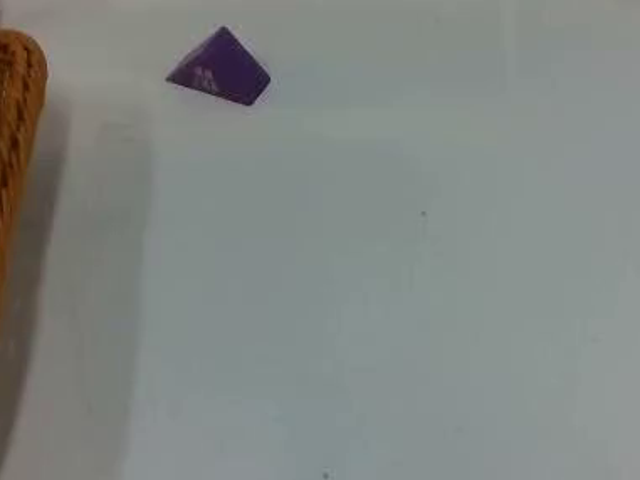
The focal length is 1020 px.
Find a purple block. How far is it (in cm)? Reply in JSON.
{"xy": [220, 66], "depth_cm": 60.3}
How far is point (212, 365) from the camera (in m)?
0.483
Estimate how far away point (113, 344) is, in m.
0.492
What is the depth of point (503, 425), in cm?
46.0
